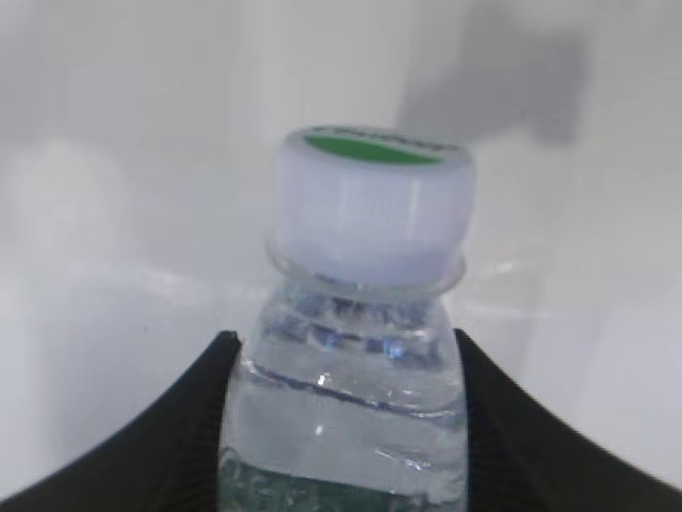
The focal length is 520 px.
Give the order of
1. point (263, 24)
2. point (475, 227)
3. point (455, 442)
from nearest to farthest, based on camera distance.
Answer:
1. point (455, 442)
2. point (263, 24)
3. point (475, 227)

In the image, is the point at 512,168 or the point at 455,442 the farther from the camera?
the point at 512,168

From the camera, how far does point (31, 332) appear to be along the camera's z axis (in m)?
0.167

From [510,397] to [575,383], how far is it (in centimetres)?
10.0

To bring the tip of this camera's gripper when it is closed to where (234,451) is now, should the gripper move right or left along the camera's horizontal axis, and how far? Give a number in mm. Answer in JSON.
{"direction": "left", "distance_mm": 20}

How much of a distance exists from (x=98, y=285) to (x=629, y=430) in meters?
0.181

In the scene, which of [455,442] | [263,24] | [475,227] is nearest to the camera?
[455,442]

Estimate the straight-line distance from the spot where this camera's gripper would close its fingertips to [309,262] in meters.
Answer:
0.030

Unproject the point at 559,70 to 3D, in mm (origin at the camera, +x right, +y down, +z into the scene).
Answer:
(55, -42, 134)

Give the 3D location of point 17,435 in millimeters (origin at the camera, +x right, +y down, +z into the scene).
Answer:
(-114, 70, 184)

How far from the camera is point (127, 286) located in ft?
0.526

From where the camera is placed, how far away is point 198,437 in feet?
0.265

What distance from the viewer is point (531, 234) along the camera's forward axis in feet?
0.499

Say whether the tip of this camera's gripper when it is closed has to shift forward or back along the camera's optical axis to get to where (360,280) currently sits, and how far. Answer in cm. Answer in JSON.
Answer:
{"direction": "forward", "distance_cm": 2.1}

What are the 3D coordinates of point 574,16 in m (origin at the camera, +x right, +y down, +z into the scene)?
(0.056, -0.053, 0.129)

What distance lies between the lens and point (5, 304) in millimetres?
163

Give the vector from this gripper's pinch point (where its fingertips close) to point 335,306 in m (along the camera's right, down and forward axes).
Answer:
(-0.001, -0.006, 0.022)

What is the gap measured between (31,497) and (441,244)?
0.351 feet

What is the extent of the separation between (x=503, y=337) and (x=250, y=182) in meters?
0.092

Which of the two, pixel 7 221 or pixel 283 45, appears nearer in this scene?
pixel 283 45

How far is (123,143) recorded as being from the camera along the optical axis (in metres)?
0.142

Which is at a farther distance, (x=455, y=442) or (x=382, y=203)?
(x=382, y=203)

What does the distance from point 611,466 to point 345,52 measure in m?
0.105

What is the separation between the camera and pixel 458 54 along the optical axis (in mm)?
132

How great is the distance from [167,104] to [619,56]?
11.6 cm

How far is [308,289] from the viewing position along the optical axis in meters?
0.145

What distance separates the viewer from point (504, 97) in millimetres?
137
